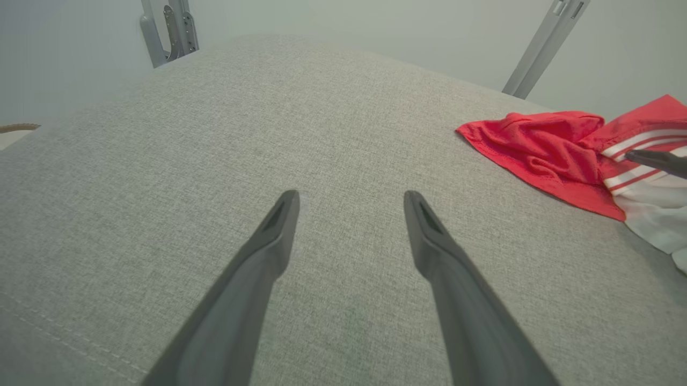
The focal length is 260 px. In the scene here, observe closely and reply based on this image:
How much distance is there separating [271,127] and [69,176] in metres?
0.14

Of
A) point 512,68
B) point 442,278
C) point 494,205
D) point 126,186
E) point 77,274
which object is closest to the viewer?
point 442,278

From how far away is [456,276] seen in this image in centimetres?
7.2

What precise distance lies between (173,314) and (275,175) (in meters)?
0.10

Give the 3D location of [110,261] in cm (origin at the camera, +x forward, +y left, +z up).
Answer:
(13.9, 12.7, -4.2)

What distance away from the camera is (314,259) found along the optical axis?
6.08 inches

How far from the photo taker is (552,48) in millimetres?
570

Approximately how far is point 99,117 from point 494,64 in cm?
74.8

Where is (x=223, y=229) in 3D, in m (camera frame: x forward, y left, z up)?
(0.157, 0.072, -0.027)

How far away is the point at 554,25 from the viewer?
1.769 feet

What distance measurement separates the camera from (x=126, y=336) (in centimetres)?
11.9

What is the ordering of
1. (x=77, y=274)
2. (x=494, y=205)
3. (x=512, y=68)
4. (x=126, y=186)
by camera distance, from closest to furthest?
(x=77, y=274) < (x=126, y=186) < (x=494, y=205) < (x=512, y=68)

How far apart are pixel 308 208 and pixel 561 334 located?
0.547ft

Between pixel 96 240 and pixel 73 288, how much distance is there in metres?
0.03

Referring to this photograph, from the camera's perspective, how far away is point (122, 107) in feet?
0.71

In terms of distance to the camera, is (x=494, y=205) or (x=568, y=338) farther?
(x=494, y=205)

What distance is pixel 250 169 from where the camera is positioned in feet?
0.62

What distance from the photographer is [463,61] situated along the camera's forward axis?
64.5cm

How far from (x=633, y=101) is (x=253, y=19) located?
96.9cm

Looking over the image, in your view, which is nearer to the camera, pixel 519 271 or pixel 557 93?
pixel 519 271

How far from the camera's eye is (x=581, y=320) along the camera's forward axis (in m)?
0.15

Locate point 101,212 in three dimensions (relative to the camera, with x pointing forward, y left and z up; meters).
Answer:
(0.154, 0.146, -0.017)

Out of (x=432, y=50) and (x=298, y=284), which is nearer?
(x=298, y=284)
